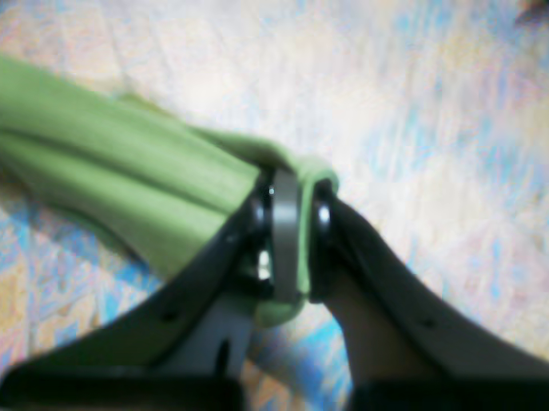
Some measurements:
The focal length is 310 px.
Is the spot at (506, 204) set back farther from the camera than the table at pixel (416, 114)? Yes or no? No
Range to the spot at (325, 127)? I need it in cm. Approximately 43.9 cm
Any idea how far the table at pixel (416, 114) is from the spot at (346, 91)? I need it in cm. Approximately 10.7 cm
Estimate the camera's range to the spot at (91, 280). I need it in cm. Approximately 39.7 cm
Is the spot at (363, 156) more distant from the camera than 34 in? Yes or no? No
